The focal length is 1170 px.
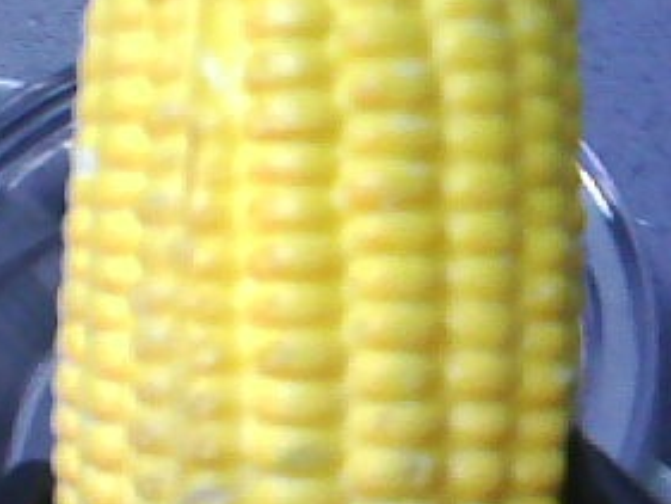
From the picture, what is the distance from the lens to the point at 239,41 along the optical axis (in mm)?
94

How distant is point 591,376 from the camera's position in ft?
1.021

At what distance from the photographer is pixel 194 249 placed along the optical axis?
0.094m

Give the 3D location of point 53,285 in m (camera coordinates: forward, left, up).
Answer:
(0.407, 0.098, -0.012)

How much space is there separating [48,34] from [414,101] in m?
0.556

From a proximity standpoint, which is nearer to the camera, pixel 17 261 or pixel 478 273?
pixel 478 273

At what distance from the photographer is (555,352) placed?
0.333 ft

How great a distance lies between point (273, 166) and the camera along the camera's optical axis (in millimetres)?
93

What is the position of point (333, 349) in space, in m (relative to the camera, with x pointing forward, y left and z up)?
(0.093, 0.000, -0.008)

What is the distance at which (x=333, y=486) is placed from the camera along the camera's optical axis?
0.093 m

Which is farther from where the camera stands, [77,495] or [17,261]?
[17,261]

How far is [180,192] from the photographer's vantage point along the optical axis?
0.095m

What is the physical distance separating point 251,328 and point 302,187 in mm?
12

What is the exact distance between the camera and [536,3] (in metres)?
0.101
